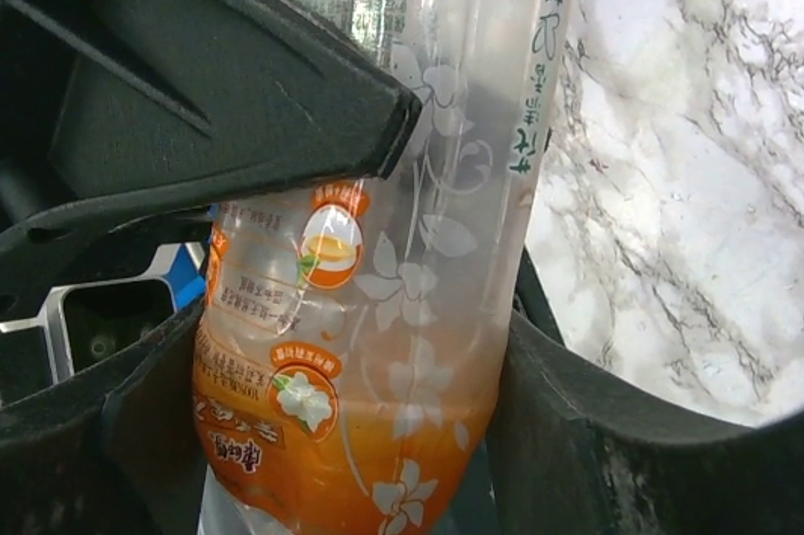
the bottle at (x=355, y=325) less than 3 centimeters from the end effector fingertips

no

